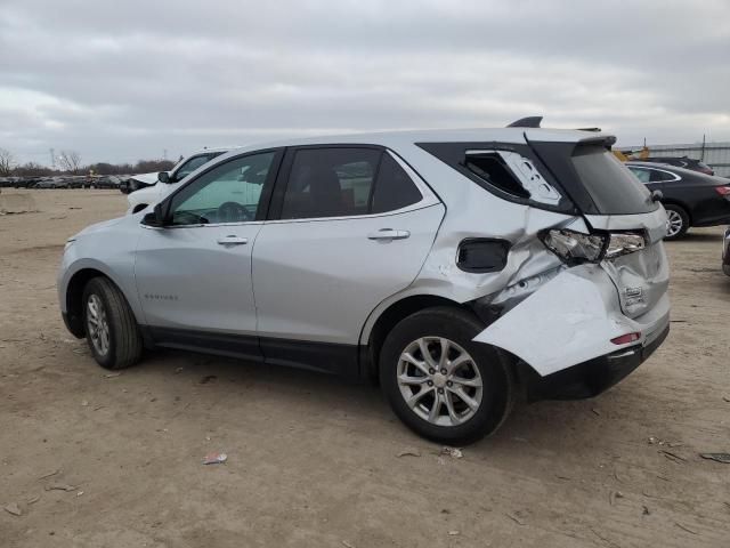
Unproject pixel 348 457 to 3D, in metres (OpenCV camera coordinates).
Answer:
(-0.09, 1.04, 3.57)

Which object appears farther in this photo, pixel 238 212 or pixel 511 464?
pixel 238 212

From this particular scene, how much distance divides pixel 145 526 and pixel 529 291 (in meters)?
2.20

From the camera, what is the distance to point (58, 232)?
16.5 m

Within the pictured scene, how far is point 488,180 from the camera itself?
3.45 m

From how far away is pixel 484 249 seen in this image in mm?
3346

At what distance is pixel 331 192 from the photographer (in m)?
3.96

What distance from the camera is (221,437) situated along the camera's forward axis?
3.84m

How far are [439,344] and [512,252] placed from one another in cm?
66

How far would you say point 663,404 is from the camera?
13.6 ft

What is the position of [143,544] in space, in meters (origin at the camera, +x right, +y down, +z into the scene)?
(-1.00, 1.21, 2.81)

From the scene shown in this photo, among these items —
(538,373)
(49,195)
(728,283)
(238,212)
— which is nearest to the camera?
(538,373)

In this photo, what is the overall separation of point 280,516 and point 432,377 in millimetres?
1119

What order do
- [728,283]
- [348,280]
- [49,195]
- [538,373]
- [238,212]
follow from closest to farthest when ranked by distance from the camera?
[538,373]
[348,280]
[238,212]
[728,283]
[49,195]

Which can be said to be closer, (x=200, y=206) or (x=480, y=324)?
(x=480, y=324)

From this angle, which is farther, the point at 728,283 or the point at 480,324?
the point at 728,283

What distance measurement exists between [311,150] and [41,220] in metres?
19.8

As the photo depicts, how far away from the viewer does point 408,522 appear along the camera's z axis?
2.93 m

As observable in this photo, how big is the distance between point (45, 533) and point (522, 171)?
296cm

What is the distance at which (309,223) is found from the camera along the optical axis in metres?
3.95

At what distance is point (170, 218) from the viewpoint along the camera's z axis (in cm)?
466

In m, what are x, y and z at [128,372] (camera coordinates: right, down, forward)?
(-1.91, 0.80, 5.06)

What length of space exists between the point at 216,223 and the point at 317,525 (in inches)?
91.1
